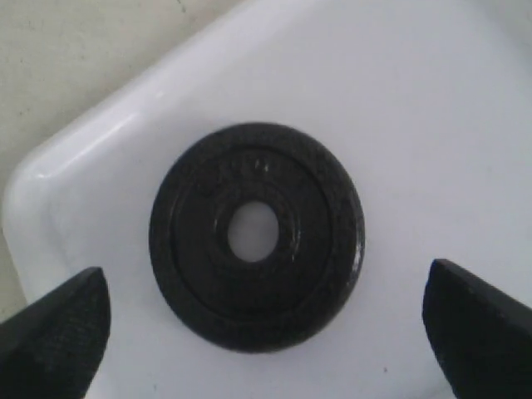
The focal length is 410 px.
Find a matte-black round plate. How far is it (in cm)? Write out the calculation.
Location: (196, 241)
Opposite edges: (256, 123), (256, 352)
Size in pixels = 352 - 123 = 229 px
Physical size: about 9.1 cm
Distance = focal length * physical size / size in pixels = 410 * 9.1 / 229 = 16.3 cm
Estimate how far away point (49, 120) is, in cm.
22.4
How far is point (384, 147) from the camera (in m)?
0.179
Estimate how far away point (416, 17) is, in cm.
18.7
